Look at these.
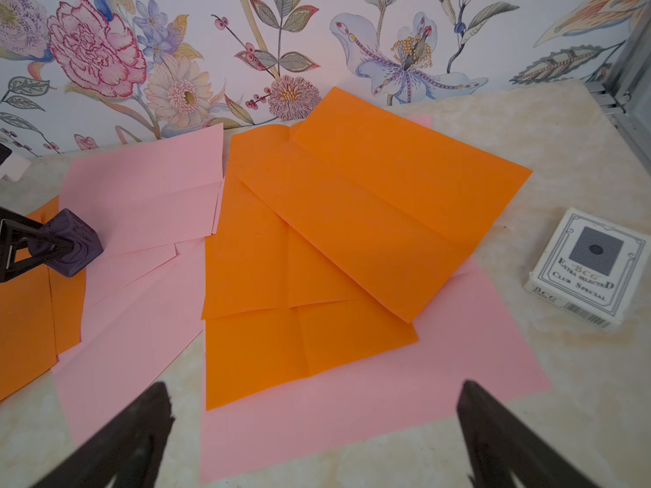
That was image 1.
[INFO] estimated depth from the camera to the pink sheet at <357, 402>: 25.9 centimeters
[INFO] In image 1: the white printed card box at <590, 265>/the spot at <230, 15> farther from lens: the spot at <230, 15>
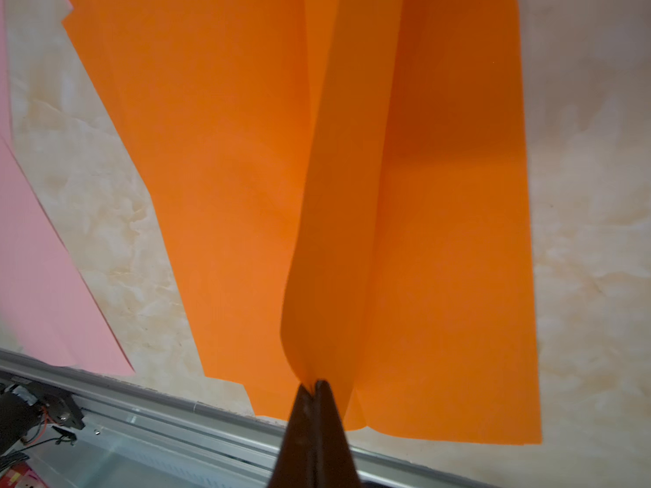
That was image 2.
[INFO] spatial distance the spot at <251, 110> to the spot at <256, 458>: 32.8 centimeters
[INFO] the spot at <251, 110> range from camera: 14.8 centimeters
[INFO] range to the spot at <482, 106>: 12.1 centimeters
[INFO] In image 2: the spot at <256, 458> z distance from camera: 31.7 centimeters
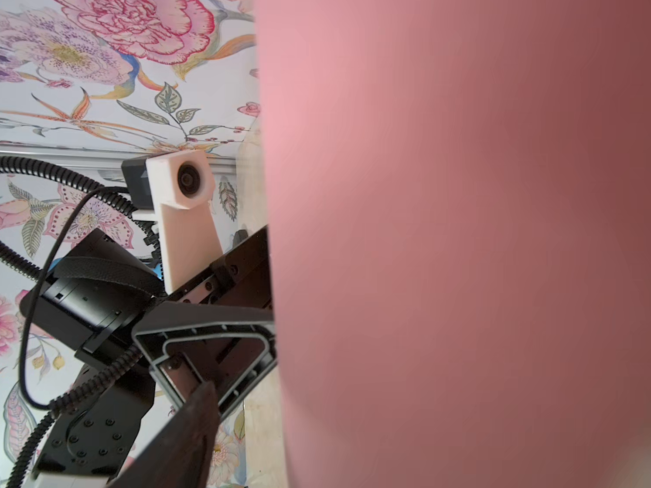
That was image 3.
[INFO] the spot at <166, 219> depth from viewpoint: 17.4 centimeters
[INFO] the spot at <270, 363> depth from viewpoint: 13.1 centimeters
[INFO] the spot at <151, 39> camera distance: 28.0 centimeters
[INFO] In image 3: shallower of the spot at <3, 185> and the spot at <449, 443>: the spot at <449, 443>
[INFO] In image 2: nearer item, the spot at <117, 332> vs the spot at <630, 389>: the spot at <630, 389>
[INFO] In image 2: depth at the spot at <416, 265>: 16.0 centimeters
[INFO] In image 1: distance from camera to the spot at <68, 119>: 53.3 centimeters
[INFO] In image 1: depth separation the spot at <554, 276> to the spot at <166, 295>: 8.3 centimeters
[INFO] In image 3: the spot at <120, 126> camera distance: 47.4 centimeters
